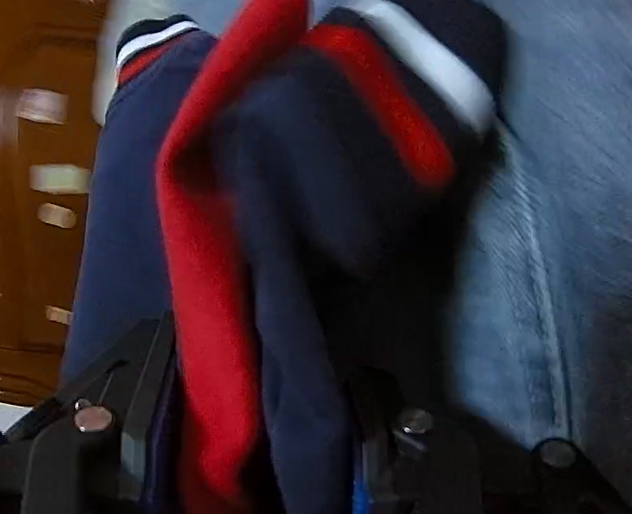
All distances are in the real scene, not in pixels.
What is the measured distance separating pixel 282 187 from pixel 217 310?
0.073 ft

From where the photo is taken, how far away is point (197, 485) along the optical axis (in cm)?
7.9

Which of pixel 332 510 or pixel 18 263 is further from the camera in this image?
pixel 18 263

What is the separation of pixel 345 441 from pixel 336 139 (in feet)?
0.161

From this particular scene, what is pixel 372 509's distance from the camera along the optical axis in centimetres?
6.9

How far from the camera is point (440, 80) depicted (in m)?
0.083

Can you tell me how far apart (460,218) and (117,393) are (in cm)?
7.6

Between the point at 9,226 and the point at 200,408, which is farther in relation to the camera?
the point at 9,226

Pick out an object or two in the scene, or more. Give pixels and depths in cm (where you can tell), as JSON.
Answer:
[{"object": "brown wooden door", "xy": [29, 162], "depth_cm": 83.9}, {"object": "denim garment", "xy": [593, 144]}]

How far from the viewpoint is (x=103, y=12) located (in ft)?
2.851

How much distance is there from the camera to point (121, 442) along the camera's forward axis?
0.071 meters

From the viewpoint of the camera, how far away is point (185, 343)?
0.082m

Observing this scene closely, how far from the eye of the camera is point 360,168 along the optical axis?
78 millimetres

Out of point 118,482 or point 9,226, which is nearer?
point 118,482

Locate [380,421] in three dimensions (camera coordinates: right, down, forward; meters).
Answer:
(0.012, 0.028, 0.081)

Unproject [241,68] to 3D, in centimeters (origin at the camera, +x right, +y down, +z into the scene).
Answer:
(-1.3, -3.4, 8.3)

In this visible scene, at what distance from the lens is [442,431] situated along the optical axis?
78 mm
